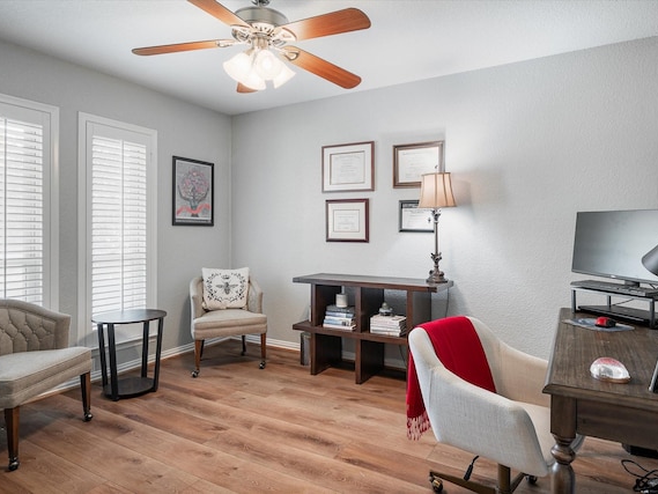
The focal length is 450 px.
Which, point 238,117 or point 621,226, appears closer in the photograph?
point 621,226

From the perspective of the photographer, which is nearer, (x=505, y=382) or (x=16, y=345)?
(x=505, y=382)

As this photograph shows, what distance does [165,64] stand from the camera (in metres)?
3.52

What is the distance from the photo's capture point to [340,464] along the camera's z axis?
2.44m

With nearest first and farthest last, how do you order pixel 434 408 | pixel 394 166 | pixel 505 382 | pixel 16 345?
pixel 434 408, pixel 505 382, pixel 16 345, pixel 394 166

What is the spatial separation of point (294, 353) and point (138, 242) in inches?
70.5

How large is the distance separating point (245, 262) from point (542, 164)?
3.06m

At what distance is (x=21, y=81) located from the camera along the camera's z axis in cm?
325

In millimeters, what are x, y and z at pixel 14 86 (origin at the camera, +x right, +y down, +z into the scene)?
(-2199, -1126, 3210)

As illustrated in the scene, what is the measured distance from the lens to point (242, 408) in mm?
3176

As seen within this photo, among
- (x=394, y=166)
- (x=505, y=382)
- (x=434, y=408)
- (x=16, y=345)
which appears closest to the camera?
(x=434, y=408)

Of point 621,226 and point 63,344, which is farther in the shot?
point 63,344

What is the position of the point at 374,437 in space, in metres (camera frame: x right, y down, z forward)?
(0.28, 1.16, 2.73)

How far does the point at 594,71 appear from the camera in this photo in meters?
3.11

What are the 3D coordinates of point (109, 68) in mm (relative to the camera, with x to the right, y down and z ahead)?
(-1760, -1429, 3657)

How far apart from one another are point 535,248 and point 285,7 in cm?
239

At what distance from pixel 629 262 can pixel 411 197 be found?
6.28 feet

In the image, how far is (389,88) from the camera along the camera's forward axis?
3.94 metres

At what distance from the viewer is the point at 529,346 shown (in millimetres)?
3360

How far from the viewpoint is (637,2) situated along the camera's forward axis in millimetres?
2523

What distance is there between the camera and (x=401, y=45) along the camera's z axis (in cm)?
312

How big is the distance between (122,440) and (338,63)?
299cm

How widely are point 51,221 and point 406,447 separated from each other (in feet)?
9.73
